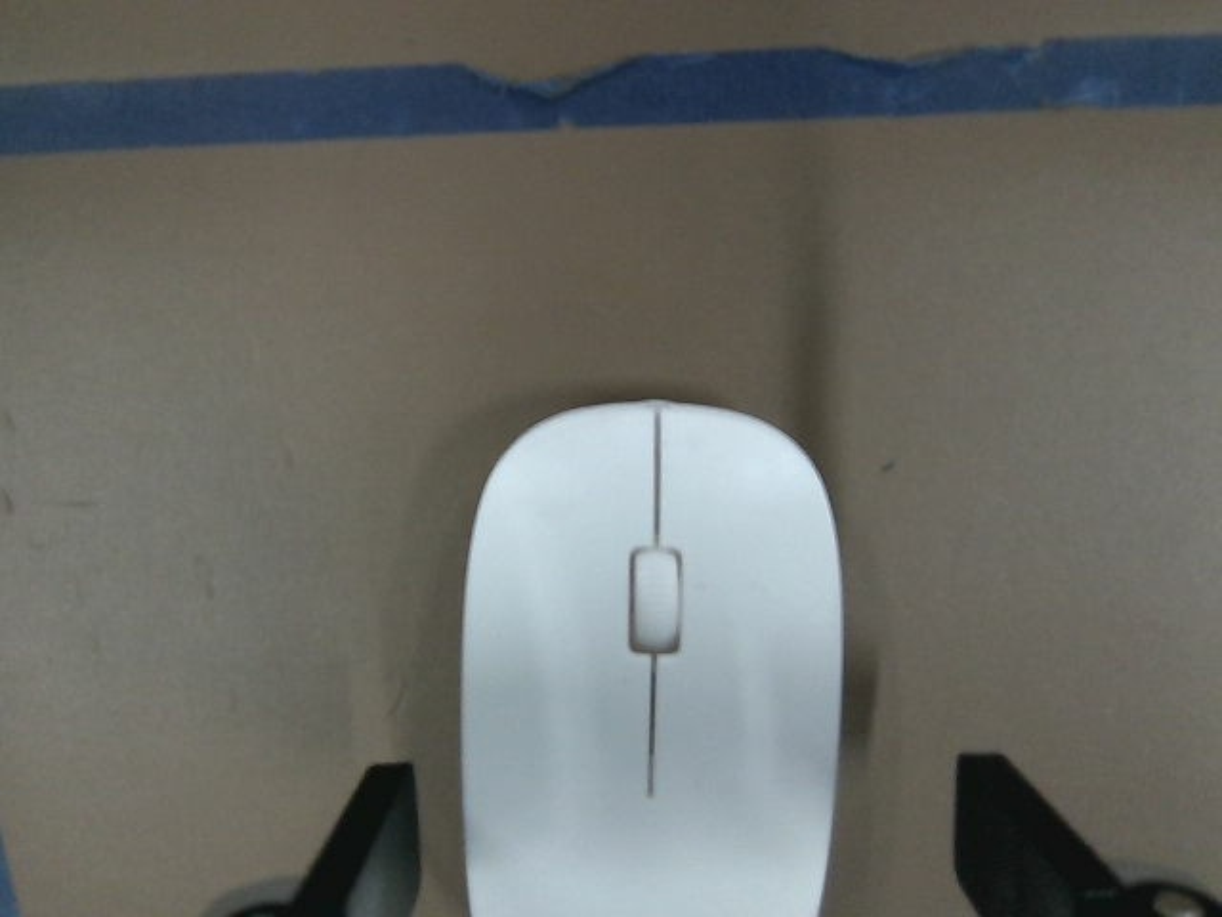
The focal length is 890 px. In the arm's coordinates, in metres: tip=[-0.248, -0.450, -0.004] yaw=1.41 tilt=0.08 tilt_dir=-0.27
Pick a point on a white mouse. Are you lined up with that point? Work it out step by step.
White mouse: pixel (650, 671)
Spot straight below the gripper: (680, 778)
Offset right in the image ~ -0.006 m
Offset up in the image ~ 0.028 m
Image right, in the arm's axes = (cos(yaw), sin(yaw)) = (cos(1.41), sin(1.41)) = (0.160, 0.987)
Image up, in the arm's axes = (-sin(yaw), cos(yaw)) = (-0.987, 0.160)
Move = offset right * image right + offset up * image up = -0.006 * (0.160, 0.987) + 0.028 * (-0.987, 0.160) = (-0.029, -0.001) m
Goal = tip + move = (-0.248, -0.450) + (-0.029, -0.001) = (-0.277, -0.451) m
Length of the move = sqrt((-0.029)**2 + (-0.001)**2) = 0.029 m
Lined up (within 0.02 m)? 0.029 >= 0.02, so no
